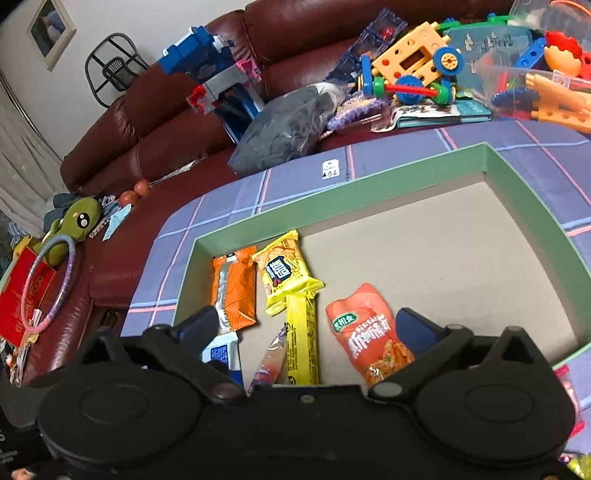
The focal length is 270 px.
Prompt: quick q: the red-orange pouch at column 368, row 331 under 500 millimetres from the cam? Reply YES or NO.
Response: YES

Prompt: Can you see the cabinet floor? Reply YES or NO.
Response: NO

Prompt: Report the depth value at the spot at column 147, row 188. A rough figure will do. Write numbers in words.
Response: one thousand forty millimetres

Prompt: distance camera the spot at column 230, row 80
A rough figure will do. Write numbers in words.
Response: five hundred forty-three millimetres

